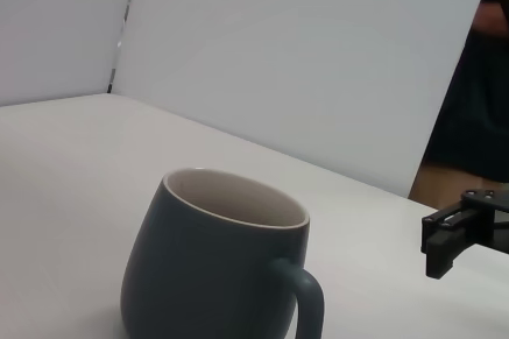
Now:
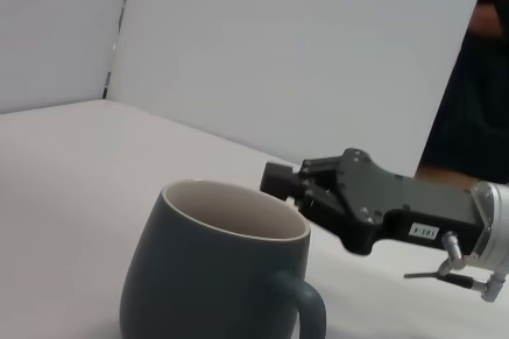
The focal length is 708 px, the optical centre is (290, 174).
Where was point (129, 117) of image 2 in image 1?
[133, 111]
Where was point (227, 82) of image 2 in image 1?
[230, 77]
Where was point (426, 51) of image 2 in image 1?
[429, 49]
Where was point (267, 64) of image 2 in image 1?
[270, 60]
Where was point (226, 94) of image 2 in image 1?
[229, 90]
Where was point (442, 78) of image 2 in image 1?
[443, 76]
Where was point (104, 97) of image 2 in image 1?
[108, 91]
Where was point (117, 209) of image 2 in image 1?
[119, 200]
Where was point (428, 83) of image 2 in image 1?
[430, 80]
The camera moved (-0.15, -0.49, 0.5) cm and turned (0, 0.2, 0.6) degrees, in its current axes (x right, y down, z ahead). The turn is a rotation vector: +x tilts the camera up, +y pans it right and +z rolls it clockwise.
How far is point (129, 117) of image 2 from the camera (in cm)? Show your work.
In image 1: (133, 111)
Lens distortion: small
With the camera's turn undone = (133, 111) rotated by (0, -0.2, -0.6) degrees = (130, 113)
Shift in y = 113 - 117 = -4 px, too small to triangulate
Depth by eye ≈ 85.5 cm
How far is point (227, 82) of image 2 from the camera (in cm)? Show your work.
In image 1: (230, 77)
Lens distortion: small
With the camera's turn undone = (230, 77) rotated by (0, -0.2, -0.6) degrees = (226, 78)
Shift in y = 78 - 82 = -4 px, too small to triangulate
Depth by eye ≈ 86.4 cm
